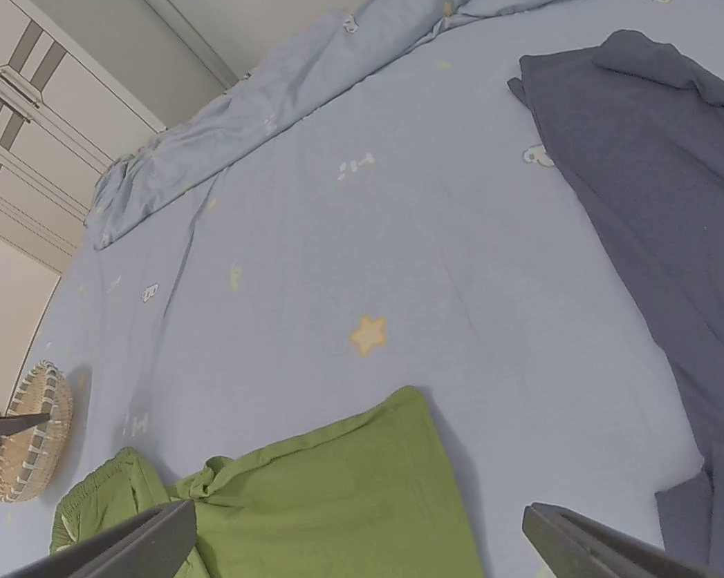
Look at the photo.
Operator: How far back from the lens is the point at (276, 428)?
Robot: 11.0 in
Operator: How far back from the lens is the point at (552, 369)?
Robot: 8.1 in
Operator: How far back from the lens is the point at (414, 342)?
Robot: 10.5 in
Operator: How far back from the lens is the point at (465, 403)?
Robot: 8.7 in
